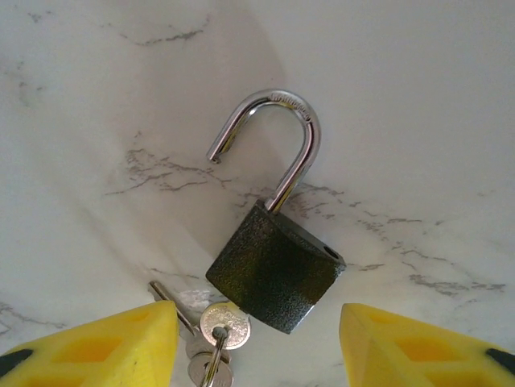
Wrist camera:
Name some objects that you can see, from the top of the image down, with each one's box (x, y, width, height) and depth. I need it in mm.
- black padlock: [206, 89, 140, 244]; 89 mm
- silver key: [149, 281, 82, 83]; 110 mm
- silver key: [200, 302, 51, 48]; 106 mm
- metal key ring: [200, 327, 29, 60]; 105 mm
- silver key: [187, 354, 46, 33]; 110 mm

